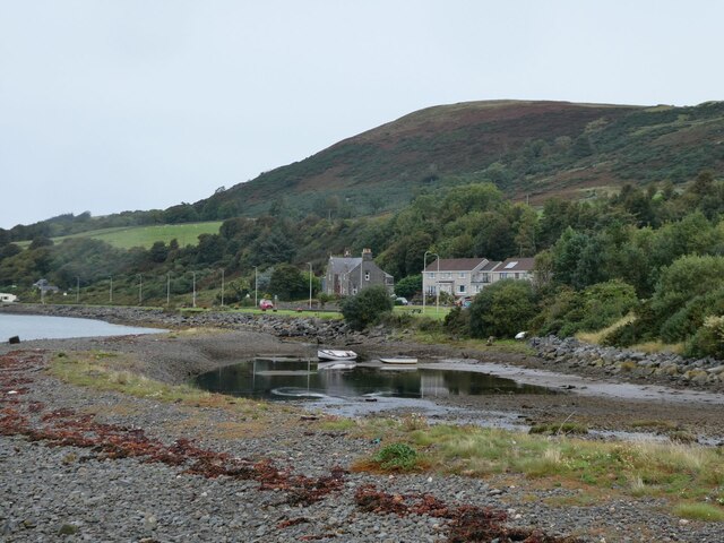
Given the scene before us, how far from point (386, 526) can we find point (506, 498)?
272 centimetres

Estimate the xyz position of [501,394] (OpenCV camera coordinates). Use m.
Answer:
(7.39, 6.50, 43.28)

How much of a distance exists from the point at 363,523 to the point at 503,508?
2.66 metres

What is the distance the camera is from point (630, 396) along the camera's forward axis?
41500 mm

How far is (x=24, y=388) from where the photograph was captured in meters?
37.2

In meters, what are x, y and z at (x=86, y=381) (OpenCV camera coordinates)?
(-12.98, 5.20, 38.53)

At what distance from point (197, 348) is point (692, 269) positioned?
39.8 m

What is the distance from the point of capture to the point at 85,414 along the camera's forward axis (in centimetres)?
2916

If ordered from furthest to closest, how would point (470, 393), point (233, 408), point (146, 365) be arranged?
point (146, 365) > point (470, 393) > point (233, 408)

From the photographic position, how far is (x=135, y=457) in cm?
2167

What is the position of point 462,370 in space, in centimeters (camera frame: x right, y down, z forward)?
(690, 682, 5638)

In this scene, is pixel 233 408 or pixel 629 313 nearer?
pixel 233 408

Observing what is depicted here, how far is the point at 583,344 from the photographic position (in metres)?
61.1

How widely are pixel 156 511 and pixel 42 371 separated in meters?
30.5

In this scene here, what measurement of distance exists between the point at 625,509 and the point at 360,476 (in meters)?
6.09

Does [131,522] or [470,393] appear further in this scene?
[470,393]

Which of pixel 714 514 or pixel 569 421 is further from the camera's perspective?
pixel 569 421

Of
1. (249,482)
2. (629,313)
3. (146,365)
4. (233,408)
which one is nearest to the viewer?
(249,482)

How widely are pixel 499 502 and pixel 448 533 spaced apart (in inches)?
80.4

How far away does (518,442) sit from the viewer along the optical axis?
2136 centimetres

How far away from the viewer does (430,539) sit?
14.0 meters

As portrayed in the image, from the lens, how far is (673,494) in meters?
15.8

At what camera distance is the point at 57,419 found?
28359 mm
